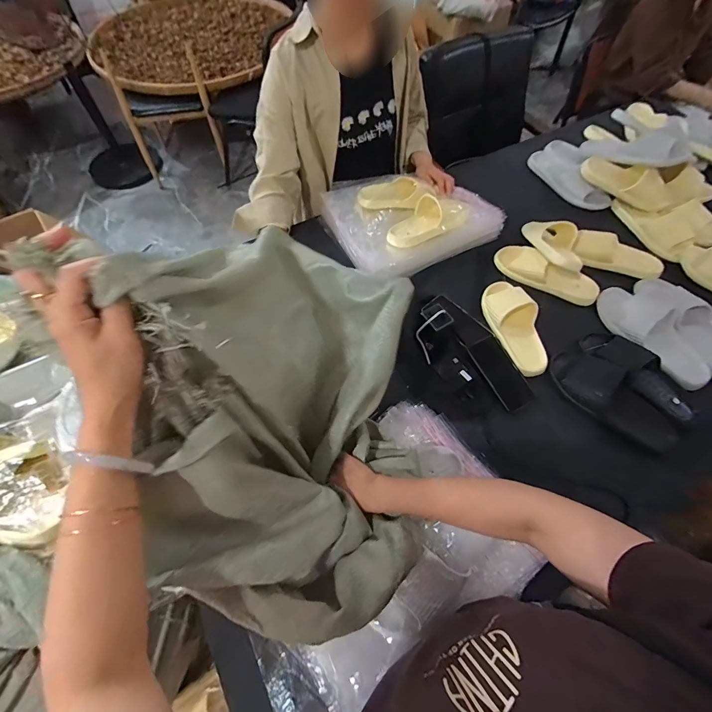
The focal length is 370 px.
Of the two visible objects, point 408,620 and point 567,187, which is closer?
point 408,620

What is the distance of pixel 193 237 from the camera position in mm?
2209

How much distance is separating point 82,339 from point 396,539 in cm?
41.3

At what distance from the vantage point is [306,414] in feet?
1.848

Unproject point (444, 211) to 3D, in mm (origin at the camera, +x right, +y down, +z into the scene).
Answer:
(220, -359, 913)

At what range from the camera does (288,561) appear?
1.340 ft

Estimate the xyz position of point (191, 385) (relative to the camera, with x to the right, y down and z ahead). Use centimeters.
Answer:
(-15.5, 2.7, 34.5)

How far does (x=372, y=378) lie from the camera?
0.524 meters

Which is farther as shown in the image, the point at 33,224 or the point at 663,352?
the point at 33,224

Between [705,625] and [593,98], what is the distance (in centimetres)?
230.1

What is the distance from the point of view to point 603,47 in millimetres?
1567

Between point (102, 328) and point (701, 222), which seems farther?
point (701, 222)

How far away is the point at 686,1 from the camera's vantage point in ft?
4.125

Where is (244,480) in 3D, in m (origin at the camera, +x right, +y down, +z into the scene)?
(-0.114, 0.127, 0.373)

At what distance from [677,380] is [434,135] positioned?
48.49 inches

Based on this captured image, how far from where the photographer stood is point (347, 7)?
788 millimetres

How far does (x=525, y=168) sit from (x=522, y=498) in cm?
116.6

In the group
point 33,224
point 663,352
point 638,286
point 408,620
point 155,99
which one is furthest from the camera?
point 155,99

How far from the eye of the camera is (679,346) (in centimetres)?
84.8

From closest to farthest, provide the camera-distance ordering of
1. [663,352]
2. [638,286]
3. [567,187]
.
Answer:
[663,352]
[638,286]
[567,187]

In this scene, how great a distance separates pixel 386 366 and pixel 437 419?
251mm

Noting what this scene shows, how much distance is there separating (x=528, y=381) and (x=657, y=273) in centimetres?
51.8

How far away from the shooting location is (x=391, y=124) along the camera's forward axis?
1.037 m
